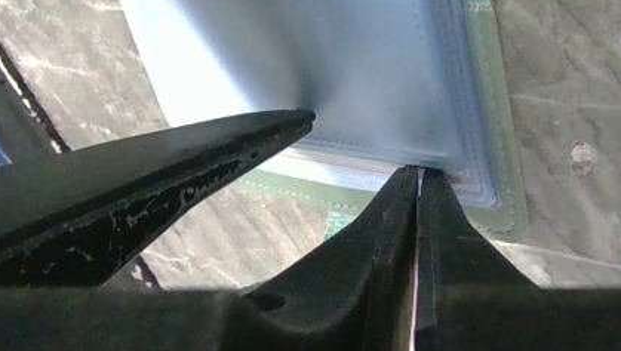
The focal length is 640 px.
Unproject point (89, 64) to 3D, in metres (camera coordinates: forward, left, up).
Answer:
(0.243, 0.076, 0.040)

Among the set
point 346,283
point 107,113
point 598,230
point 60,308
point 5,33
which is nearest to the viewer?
point 60,308

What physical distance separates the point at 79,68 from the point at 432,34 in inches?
6.59

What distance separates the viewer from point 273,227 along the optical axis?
0.724ft

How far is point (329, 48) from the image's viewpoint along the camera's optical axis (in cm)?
14.0

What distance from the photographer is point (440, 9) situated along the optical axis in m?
0.119

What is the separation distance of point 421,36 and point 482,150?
0.097 ft

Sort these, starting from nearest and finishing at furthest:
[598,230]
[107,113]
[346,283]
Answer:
1. [346,283]
2. [598,230]
3. [107,113]

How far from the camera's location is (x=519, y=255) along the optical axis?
0.153 metres

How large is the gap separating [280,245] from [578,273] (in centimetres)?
10.7

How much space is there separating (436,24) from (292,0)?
35mm

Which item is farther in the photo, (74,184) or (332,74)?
(332,74)

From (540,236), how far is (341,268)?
7.5 cm

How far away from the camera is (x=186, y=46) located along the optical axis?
17.1 cm

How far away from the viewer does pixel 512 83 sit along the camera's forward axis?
128 mm

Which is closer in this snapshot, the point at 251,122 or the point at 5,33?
the point at 251,122

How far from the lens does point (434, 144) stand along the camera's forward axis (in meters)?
0.139

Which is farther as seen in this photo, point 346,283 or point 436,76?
point 436,76

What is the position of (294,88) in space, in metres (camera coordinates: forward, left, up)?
(0.155, 0.003, 0.021)

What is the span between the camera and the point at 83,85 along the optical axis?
10.05 inches

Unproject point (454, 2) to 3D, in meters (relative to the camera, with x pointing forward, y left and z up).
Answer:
(0.119, -0.027, 0.033)

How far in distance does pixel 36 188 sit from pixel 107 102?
5.62 inches

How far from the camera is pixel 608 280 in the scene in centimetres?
13.9
